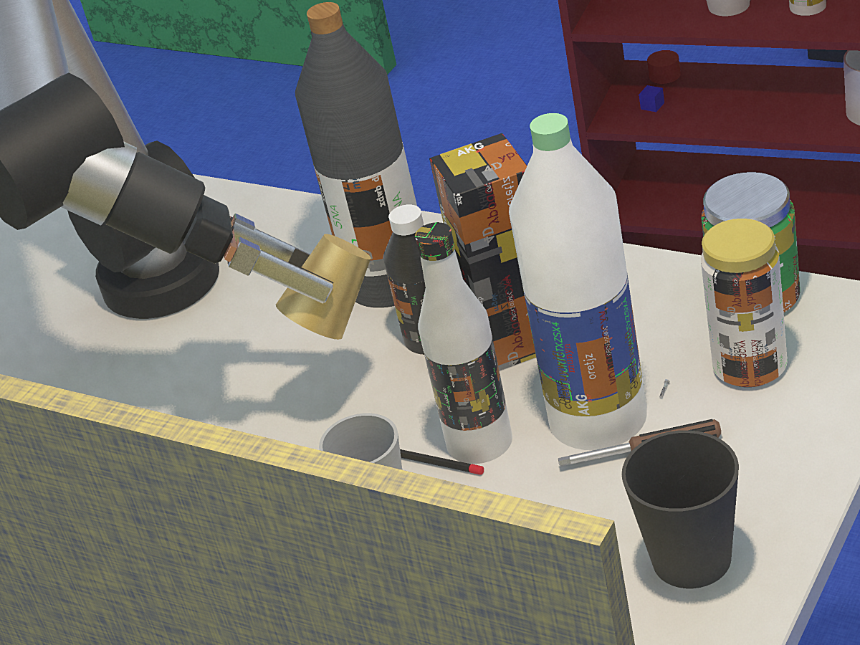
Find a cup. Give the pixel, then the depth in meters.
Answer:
(342,297), 1.589 meters

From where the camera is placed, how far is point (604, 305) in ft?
4.898

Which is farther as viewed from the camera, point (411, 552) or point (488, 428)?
point (488, 428)

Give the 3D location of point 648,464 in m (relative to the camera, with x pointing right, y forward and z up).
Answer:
(0.174, 1.443, -0.113)

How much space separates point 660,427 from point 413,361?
26.1 centimetres

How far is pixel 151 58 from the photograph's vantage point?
405.7 centimetres

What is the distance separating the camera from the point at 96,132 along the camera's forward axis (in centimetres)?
151.8

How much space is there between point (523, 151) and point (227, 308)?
171.5 centimetres

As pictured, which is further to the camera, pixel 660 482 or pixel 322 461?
pixel 660 482

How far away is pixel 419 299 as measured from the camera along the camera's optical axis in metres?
1.688

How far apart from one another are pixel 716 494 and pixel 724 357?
0.182 m

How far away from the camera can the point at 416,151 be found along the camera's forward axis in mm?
3558

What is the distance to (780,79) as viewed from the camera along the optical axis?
2.845m

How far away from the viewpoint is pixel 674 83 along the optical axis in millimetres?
2893

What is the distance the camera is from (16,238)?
2024 millimetres

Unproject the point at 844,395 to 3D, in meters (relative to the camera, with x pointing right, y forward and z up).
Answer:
(0.361, 1.582, -0.063)

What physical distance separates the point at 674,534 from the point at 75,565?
0.451m

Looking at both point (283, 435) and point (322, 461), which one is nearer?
point (322, 461)
